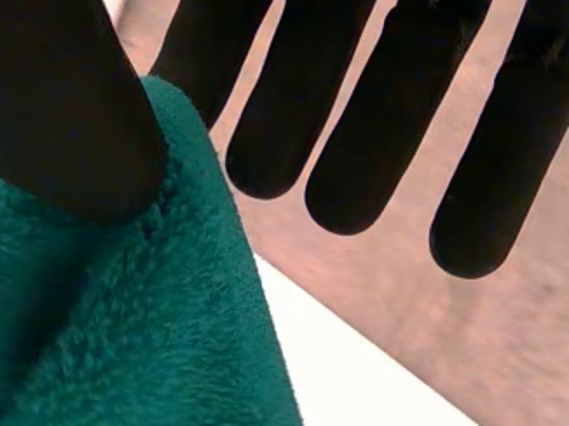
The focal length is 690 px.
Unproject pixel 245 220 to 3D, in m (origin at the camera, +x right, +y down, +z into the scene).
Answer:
(-0.050, 0.011, 0.862)

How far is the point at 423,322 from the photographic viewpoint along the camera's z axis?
72.4cm

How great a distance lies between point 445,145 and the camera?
709 millimetres

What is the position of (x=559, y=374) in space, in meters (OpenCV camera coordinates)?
(0.257, 0.152, 0.645)

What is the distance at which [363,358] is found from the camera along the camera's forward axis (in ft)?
2.32

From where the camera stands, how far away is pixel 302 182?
80.7 centimetres

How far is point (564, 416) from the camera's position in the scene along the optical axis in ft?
2.10

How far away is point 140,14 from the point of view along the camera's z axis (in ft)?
3.15

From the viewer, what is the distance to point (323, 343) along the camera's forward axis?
0.70 metres

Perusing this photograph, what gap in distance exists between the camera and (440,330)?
713 mm

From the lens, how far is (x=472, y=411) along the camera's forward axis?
69.3 cm
